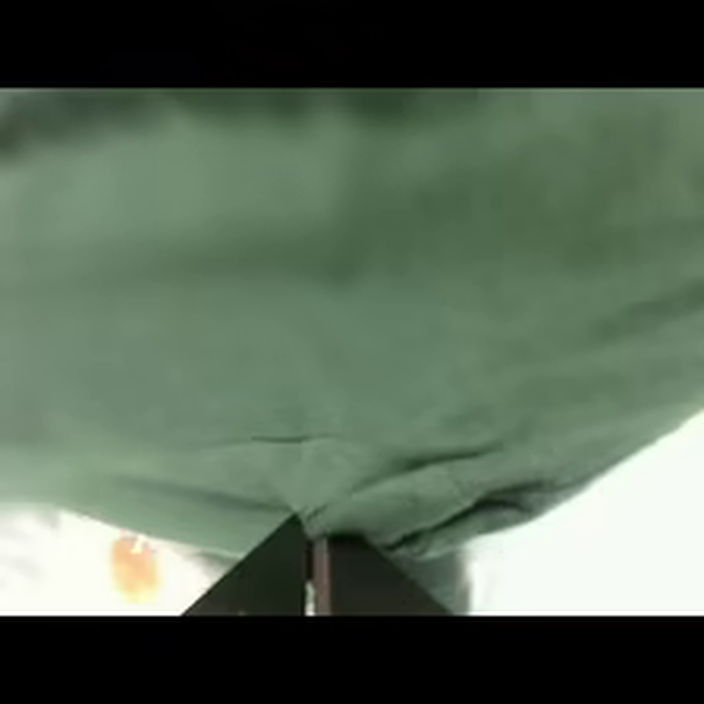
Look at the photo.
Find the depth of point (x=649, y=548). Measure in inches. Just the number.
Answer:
9.3
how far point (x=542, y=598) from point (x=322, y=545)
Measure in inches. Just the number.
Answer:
4.8
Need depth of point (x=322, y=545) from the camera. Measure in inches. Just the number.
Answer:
6.9
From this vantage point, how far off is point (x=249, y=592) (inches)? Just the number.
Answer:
5.5
